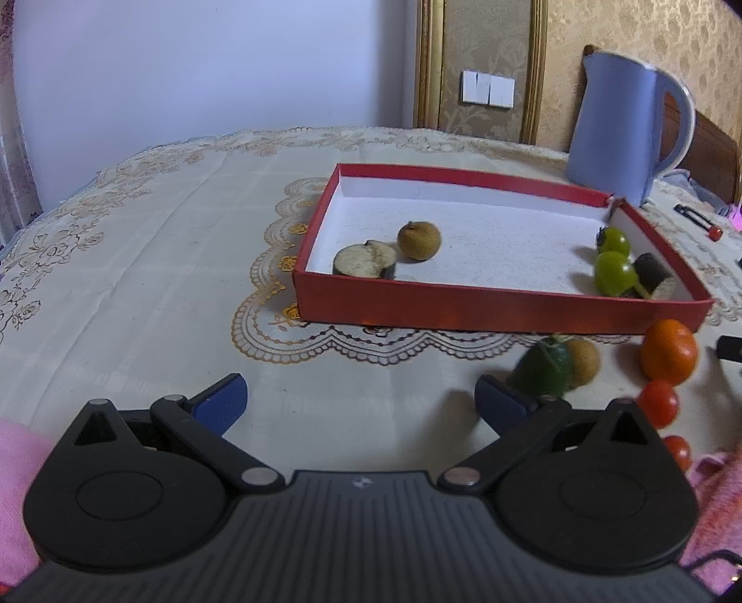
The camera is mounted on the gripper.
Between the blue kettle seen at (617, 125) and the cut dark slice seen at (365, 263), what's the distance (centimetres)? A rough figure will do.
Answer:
I get 45 cm.
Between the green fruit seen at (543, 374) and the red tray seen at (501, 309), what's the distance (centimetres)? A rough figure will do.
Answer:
I get 5 cm.
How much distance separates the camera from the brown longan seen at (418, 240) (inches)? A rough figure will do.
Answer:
I'd estimate 9 in.
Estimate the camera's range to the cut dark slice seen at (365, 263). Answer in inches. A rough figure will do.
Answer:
About 7 in from the camera.
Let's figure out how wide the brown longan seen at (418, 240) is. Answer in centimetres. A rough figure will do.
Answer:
Something like 3 cm.
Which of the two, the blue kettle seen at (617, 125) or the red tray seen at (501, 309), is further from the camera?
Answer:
The blue kettle, it's more distant.
